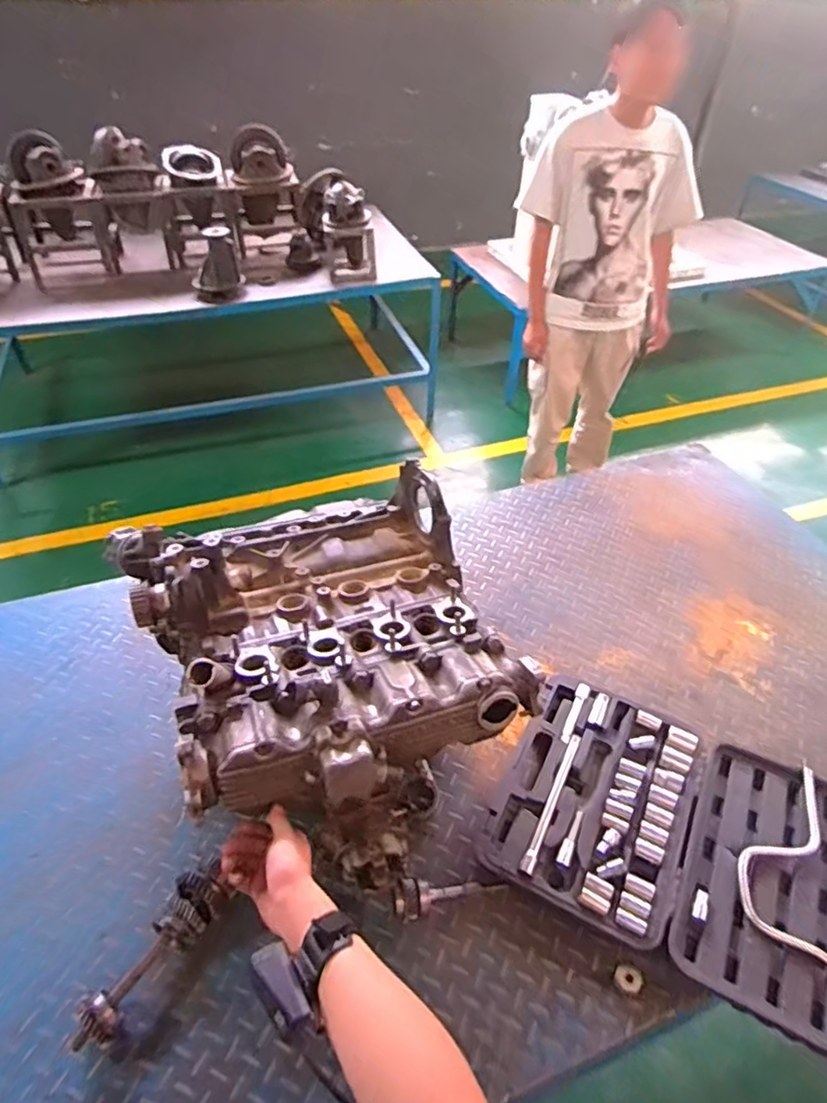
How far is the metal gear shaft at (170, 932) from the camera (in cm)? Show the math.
Edges: (220, 860), (73, 1052)
Actual span ≈ 31.7 cm
Span in the image = sqrt((220 - 73)^2 + (1052 - 860)^2) = 242 px
Focal length ≈ 610 px
Distance = focal length * actual span / span in the image = 610 * 31.7 / 242 = 79.9 cm
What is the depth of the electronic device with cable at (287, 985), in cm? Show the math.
Edges: (262, 947), (298, 1032)
Actual span ≈ 8.1 cm
Span in the image = sqrt((298 - 262)^2 + (1032 - 947)^2) = 92 px
Distance = focal length * actual span / span in the image = 610 * 8.1 / 92 = 53.7 cm
